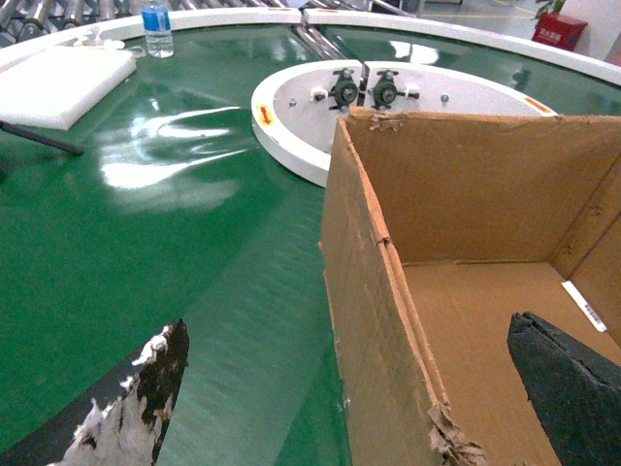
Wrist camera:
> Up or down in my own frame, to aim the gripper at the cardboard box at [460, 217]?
You'd move down.
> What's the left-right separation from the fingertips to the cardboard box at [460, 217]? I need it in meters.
It's 0.151 meters right.
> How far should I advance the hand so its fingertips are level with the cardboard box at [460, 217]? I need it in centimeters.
31.7 centimeters ahead.
